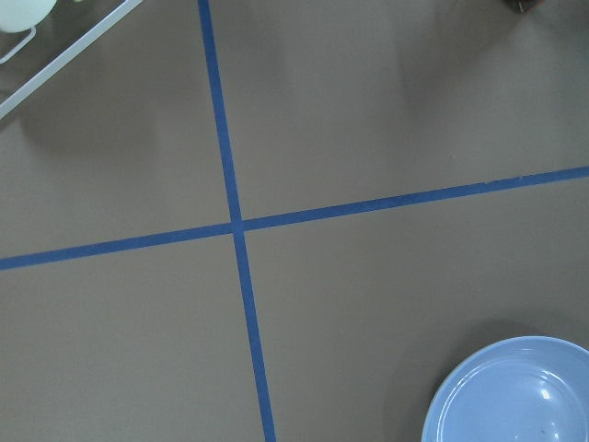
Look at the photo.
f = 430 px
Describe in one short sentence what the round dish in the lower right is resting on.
The round dish is on a grey surface marked with blue lines.

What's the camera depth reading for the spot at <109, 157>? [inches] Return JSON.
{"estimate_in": 14.9}

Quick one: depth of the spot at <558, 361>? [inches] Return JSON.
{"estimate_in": 15.1}

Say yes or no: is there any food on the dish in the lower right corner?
No, it looks empty.

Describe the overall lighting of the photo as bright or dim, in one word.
Dim

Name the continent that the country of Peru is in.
South America

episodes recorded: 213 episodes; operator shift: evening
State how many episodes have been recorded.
213 episodes

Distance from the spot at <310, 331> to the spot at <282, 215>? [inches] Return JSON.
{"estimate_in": 4.2}

